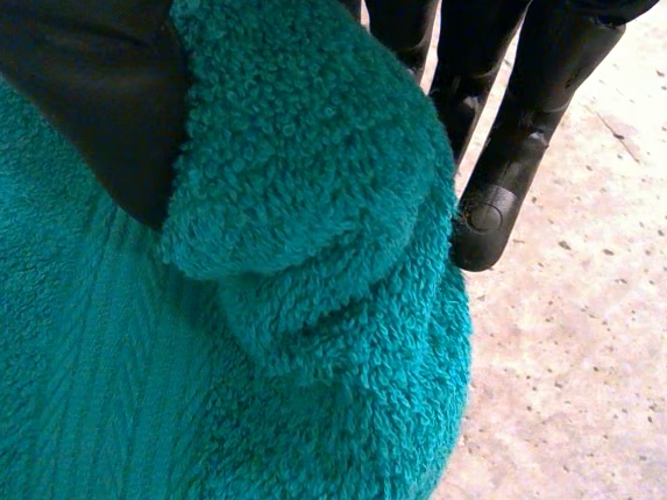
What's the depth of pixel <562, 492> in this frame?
about 37.5 centimeters
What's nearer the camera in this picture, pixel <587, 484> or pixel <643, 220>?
pixel <587, 484>
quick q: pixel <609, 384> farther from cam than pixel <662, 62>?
no
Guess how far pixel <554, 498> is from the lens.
about 37.4 centimeters
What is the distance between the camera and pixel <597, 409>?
about 39.5 centimeters
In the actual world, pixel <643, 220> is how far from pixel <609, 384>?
about 17.2 centimeters
